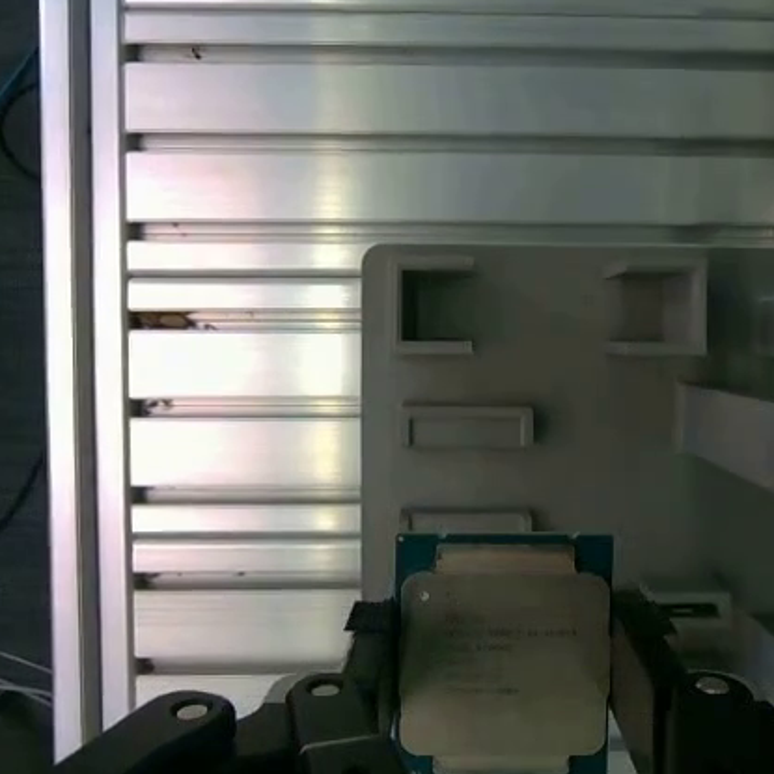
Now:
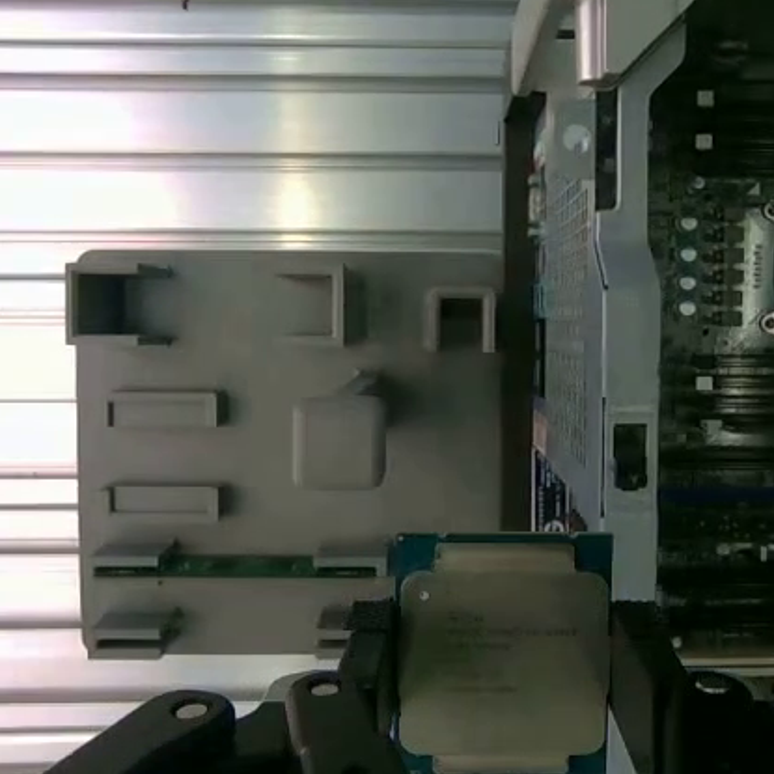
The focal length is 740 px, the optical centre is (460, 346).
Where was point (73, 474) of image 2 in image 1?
[355, 499]
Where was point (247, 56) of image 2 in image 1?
[554, 26]
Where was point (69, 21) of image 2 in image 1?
out of view
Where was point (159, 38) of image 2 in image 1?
[456, 4]
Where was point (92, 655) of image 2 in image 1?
hidden
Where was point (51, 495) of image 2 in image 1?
[326, 522]
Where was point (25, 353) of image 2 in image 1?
[297, 361]
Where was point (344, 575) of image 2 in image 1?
[680, 615]
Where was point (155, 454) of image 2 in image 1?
[451, 477]
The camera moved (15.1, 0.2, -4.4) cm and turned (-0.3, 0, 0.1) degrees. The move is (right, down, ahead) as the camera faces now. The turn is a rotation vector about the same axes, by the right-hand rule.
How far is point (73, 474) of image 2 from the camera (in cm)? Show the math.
Match in image 1: (355, 499)
Lens distortion: small
Without the rotation = (355, 499) rotated by (0.3, 0, -0.1) degrees = (355, 495)
Parallax in x = 355 - 73 = 282 px
Pixels from centre = 355 - 460 = -105 px
Depth = (focal length * move right - pixels from centre * move ahead) / parallax = (740 * 15.1 - (-105) * (-4.4)) / 282 = (11174 - 462) / 282 = 10712 / 282 = 38.0 cm
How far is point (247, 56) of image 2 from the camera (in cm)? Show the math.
Match in image 1: (554, 26)
Lens distortion: small
Without the rotation = (554, 26) rotated by (0.3, 0, -0.1) degrees = (554, 21)
Parallax in x = 554 - 247 = 307 px
Pixels from centre = 554 - 460 = 94 px
Depth = (focal length * move right - pixels from centre * move ahead) / parallax = (740 * 15.1 - 94 * (-4.4)) / 307 = (11174 - (-413.6)) / 307 = 11587.6 / 307 = 37.7 cm
